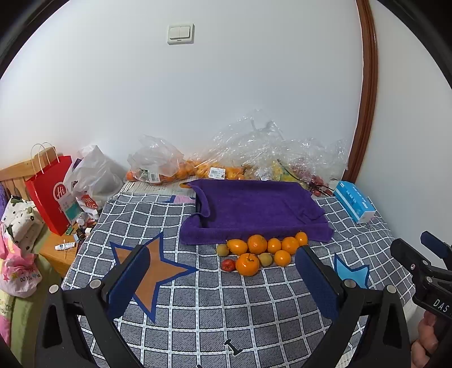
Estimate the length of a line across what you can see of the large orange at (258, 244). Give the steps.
Physical span ≈ 4.0 cm
Edges: (247, 244), (267, 244)
Span in pixels = 267 − 247 = 20 px
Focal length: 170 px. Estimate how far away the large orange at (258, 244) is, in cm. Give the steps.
Distance = focal length × physical span / span in pixels = 170 × 4.0 / 20 = 34.0 cm
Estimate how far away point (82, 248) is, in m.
0.281
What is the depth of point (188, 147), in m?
0.616
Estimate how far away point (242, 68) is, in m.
0.470
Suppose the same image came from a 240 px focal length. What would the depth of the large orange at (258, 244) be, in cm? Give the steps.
Distance = focal length × physical span / span in pixels = 240 × 4.0 / 20 = 48.0 cm
